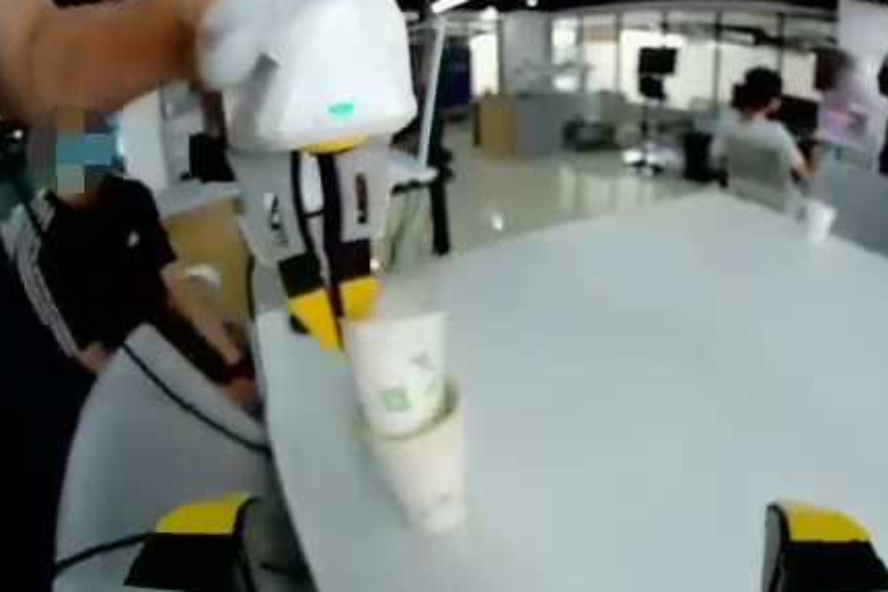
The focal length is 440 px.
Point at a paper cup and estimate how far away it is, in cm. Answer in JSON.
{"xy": [395, 354], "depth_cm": 23.2}
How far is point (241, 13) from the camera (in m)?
0.086
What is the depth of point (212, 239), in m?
1.545
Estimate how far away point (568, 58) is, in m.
4.878
